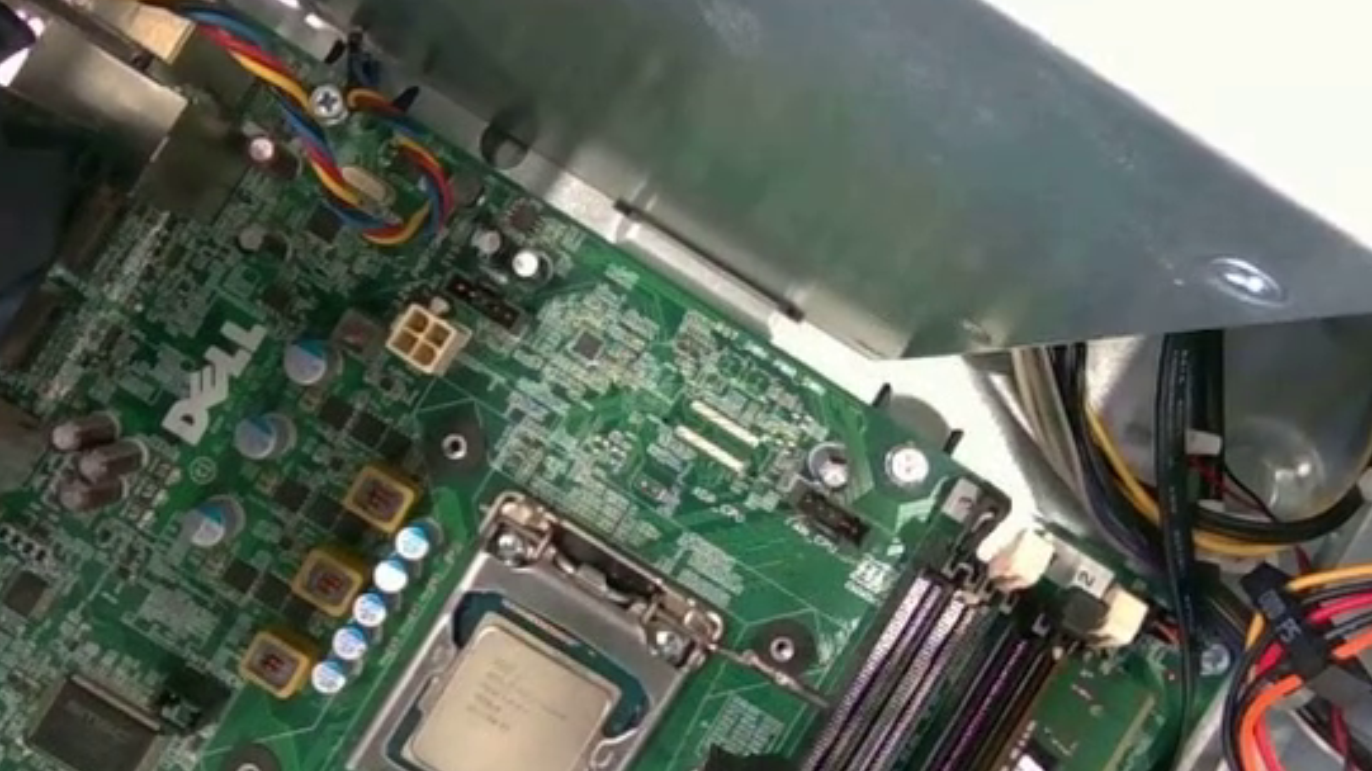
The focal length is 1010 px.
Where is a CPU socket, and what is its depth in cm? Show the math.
Pixel: (549, 668)
Edges: (429, 636), (632, 757)
Size in pixels = sqrt((632 - 429)^2 + (757 - 636)^2) = 236 px
Physical size: about 4.5 cm
Distance = focal length * physical size / size in pixels = 1010 * 4.5 / 236 = 19.3 cm
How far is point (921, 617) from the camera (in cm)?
19.4
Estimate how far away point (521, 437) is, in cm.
19.7
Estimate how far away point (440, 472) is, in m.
0.196
